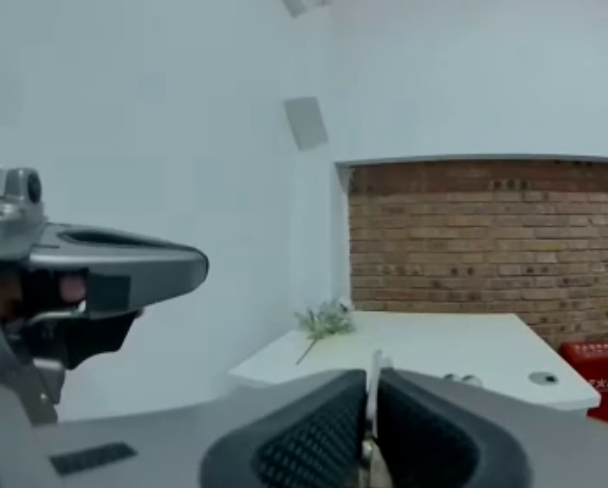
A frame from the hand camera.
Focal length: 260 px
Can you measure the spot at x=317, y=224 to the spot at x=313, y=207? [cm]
8 cm.
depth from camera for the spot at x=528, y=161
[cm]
93 cm.
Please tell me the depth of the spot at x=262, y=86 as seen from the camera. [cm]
93 cm.
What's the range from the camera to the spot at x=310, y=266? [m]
1.16 m.
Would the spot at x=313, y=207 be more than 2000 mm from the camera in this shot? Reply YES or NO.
NO.
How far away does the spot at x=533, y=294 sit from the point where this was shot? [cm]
92 cm.
